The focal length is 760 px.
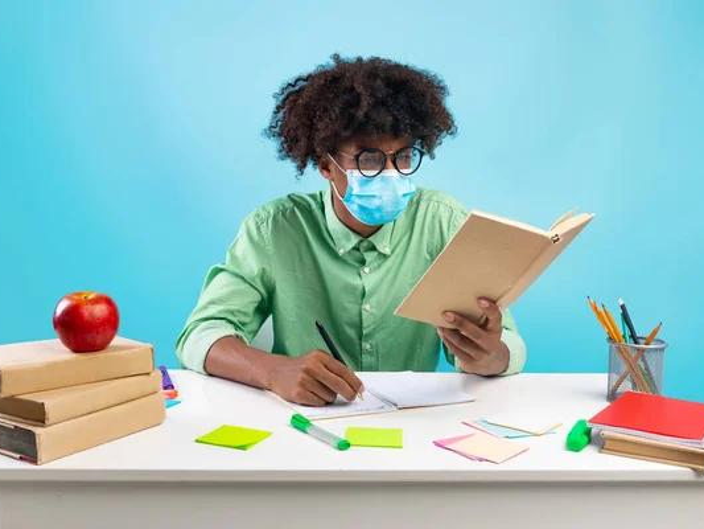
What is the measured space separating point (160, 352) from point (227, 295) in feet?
4.78

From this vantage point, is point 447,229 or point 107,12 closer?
point 447,229

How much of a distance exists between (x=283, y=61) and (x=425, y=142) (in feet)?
4.21

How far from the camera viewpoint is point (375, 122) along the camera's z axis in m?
1.87

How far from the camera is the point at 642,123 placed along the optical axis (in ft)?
10.1

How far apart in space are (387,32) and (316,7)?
312mm

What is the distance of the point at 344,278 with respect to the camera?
199 centimetres

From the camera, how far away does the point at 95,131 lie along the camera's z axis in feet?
10.1

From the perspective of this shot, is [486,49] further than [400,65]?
Yes

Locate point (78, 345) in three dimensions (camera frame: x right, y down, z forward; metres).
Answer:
(-0.44, 0.13, 1.23)

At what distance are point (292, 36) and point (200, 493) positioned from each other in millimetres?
2393

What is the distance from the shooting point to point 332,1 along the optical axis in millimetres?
3145

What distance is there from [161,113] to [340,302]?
1518 mm

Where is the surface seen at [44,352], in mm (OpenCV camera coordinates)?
(-500, 143, 1238)

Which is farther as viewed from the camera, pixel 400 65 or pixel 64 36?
pixel 64 36

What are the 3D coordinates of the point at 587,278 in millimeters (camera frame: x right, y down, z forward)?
(991, 58, 3203)

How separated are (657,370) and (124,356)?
0.98 metres

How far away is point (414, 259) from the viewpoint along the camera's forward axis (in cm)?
203

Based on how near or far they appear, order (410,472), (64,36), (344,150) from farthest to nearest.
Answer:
1. (64,36)
2. (344,150)
3. (410,472)

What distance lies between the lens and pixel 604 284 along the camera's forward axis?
126 inches

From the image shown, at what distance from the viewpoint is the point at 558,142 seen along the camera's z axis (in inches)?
123

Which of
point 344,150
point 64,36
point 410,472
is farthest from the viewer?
point 64,36

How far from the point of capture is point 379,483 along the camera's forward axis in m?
1.13
